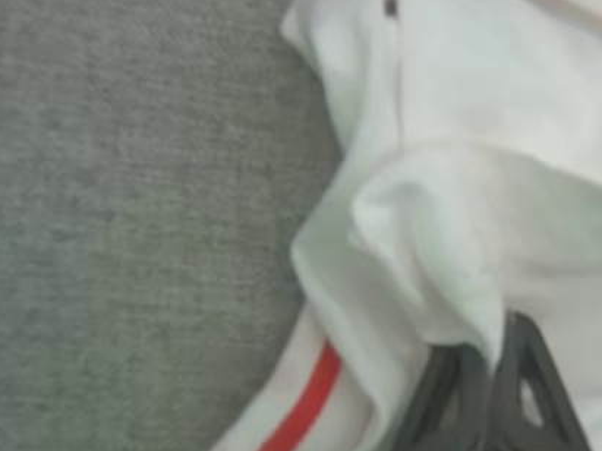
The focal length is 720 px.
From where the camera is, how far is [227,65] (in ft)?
0.357

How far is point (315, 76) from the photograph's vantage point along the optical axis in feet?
0.357

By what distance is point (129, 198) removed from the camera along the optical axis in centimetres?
10.5

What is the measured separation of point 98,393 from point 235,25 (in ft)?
0.180

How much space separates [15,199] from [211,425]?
3.9cm

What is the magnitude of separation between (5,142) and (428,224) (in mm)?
56

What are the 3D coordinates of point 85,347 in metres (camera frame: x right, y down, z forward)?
(-0.028, 0.016, 0.102)

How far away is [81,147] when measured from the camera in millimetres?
105

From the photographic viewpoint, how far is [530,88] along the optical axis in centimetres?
10.5

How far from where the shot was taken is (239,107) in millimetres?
108

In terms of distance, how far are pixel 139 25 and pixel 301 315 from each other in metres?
0.046

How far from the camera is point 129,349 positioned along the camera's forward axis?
10.3 cm

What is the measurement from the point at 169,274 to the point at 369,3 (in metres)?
0.047

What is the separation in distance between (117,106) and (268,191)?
23 mm

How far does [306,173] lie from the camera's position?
108 millimetres

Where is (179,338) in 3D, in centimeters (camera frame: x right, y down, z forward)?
(-1.6, 1.6, 10.3)

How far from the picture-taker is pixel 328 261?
0.329 ft

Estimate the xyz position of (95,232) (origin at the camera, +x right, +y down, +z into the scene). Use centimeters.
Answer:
(-2.7, 0.1, 10.4)
